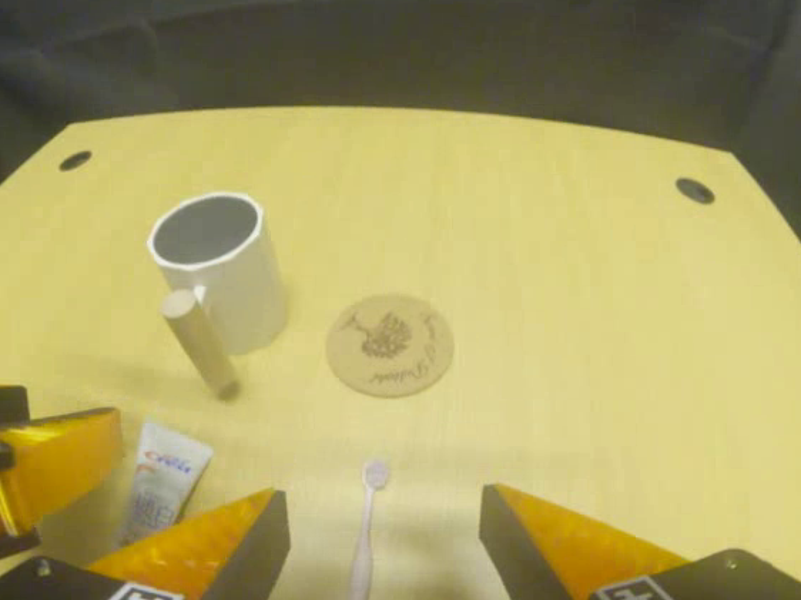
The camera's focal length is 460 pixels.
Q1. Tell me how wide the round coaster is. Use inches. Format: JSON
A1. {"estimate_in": 3.6}

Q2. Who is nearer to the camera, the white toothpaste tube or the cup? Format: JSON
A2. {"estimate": "white toothpaste tube"}

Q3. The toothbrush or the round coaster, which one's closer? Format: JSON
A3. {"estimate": "toothbrush"}

